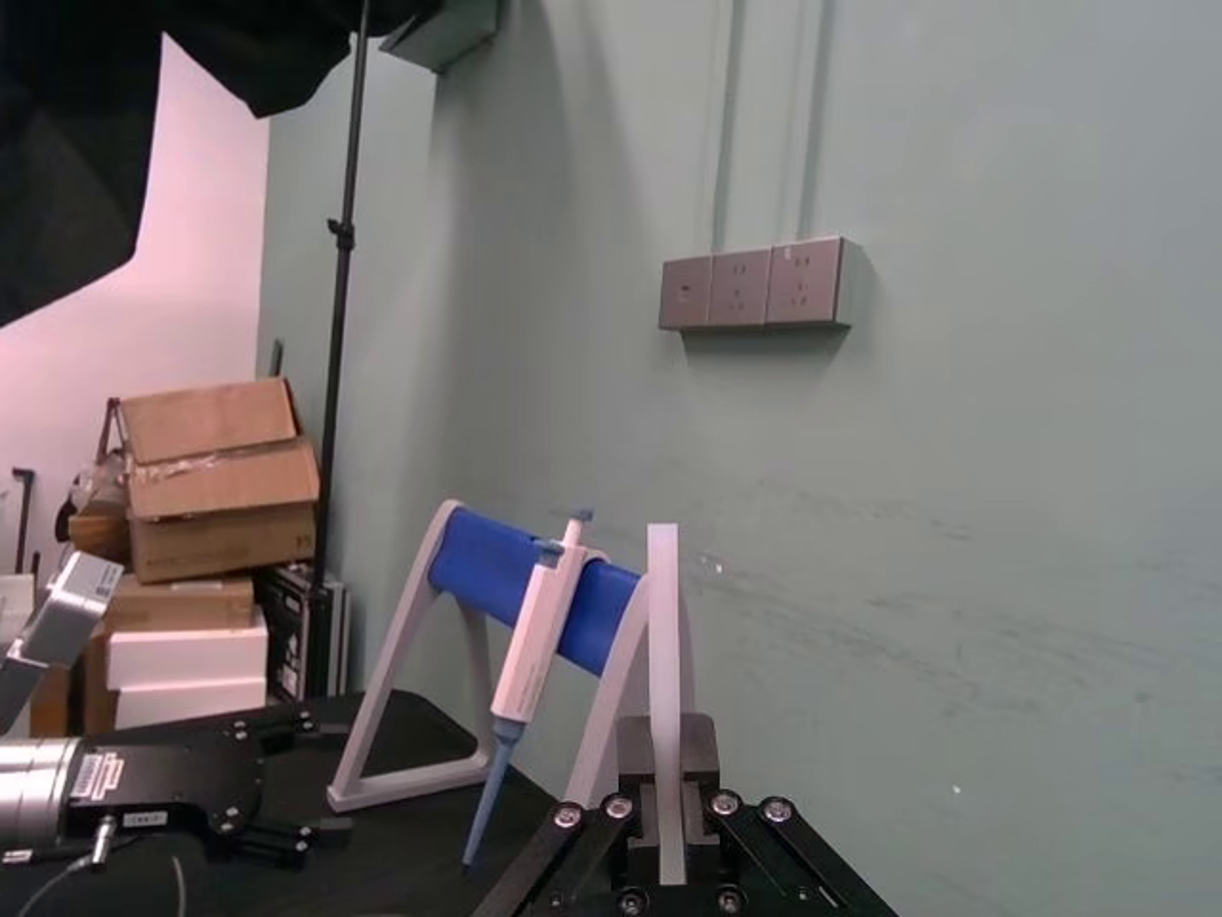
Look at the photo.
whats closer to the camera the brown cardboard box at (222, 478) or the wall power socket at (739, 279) wall power socket
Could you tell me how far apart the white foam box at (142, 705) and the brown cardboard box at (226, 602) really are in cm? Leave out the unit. 26
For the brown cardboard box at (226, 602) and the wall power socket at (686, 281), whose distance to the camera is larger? brown cardboard box
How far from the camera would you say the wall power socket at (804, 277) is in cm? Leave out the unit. 79
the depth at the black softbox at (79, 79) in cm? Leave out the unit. 112
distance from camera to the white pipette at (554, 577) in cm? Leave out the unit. 50
